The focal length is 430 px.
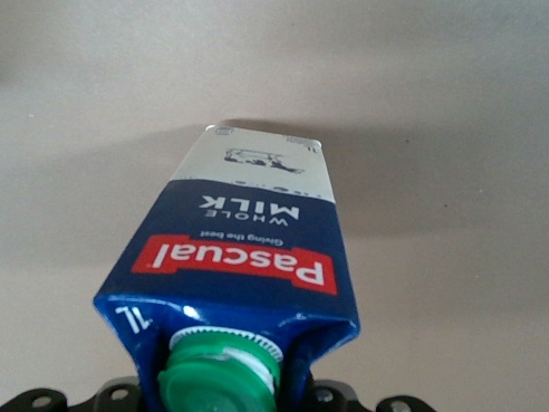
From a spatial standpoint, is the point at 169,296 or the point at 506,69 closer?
the point at 169,296

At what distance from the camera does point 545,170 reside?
0.311 m

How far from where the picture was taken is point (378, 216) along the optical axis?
328mm

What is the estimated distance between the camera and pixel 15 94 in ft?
0.977

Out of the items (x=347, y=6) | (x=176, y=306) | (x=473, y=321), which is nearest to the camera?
(x=176, y=306)

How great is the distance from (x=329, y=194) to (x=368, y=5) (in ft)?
0.516

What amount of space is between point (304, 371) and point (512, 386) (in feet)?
1.206

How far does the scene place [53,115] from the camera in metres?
0.303

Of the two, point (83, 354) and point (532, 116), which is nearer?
point (532, 116)

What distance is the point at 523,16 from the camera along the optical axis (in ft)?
0.893

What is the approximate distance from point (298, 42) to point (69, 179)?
0.639 ft

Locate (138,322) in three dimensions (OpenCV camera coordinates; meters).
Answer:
(-0.034, 0.029, 0.107)

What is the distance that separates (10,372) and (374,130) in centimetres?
39.8

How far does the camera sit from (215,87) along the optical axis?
0.293 metres

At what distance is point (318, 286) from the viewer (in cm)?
11.8

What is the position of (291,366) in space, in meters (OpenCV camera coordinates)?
(0.005, 0.042, 0.114)

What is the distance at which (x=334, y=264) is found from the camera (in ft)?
0.426

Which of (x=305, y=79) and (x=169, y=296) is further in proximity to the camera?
(x=305, y=79)

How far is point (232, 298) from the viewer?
107 millimetres

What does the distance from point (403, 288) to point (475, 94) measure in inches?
6.19

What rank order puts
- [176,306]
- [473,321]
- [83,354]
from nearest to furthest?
[176,306], [473,321], [83,354]

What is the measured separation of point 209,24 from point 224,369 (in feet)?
0.775

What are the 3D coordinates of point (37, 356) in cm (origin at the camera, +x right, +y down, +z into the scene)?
(-22.1, 14.0, 39.3)
